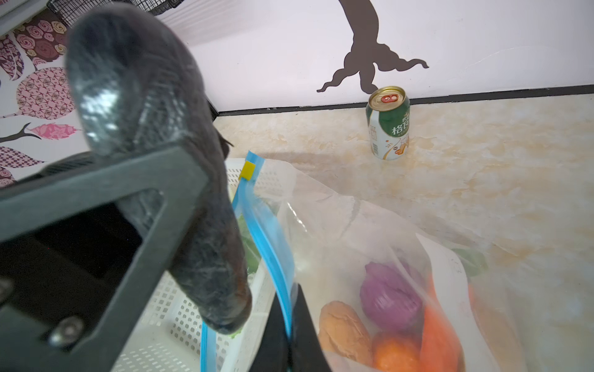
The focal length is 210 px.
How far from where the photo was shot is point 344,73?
509 millimetres

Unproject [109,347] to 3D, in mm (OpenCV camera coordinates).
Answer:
(-57, 51, 66)

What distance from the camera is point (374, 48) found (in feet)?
1.453

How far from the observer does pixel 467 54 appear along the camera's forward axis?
1.272ft

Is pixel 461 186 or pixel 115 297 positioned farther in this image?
pixel 461 186

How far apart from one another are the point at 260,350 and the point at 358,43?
0.526 m

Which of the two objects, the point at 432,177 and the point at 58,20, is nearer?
the point at 432,177

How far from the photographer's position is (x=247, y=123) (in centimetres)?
67.5

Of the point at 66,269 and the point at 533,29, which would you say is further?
the point at 533,29

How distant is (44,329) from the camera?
0.199 feet

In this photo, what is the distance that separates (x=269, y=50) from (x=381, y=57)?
273 mm

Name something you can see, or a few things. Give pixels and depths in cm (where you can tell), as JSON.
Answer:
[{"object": "drink can", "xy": [387, 124], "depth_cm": 32.8}, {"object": "green pepper", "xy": [472, 260], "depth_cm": 27.0}, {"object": "zip-top bag", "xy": [337, 219]}, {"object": "blue zipper", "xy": [270, 245]}, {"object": "pumpkin", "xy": [395, 354]}]

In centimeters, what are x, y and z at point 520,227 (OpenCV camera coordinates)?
(30.0, 6.2, 26.9)

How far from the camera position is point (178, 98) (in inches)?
2.42

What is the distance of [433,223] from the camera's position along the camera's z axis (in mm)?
311

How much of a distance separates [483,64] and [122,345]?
58.2cm

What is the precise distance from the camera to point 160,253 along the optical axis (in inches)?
2.63
